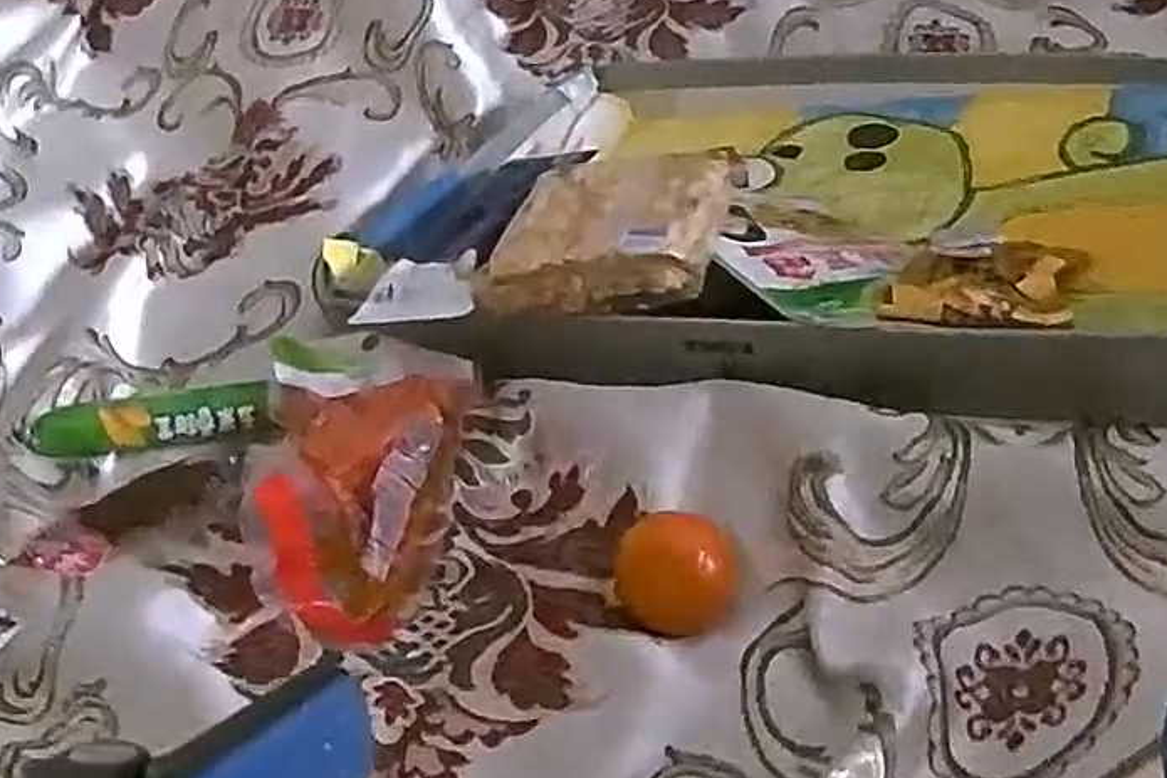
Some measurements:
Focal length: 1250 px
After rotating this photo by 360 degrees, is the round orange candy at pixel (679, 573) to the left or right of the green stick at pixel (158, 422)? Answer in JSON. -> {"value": "right"}
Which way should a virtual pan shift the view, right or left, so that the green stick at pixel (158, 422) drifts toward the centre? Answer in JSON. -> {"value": "left"}
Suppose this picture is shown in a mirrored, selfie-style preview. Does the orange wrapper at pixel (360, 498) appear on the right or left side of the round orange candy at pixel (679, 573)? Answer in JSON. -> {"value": "right"}
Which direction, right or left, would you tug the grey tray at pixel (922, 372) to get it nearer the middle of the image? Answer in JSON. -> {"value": "left"}
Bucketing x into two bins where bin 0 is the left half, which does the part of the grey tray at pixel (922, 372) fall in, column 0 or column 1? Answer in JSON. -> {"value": "column 1"}
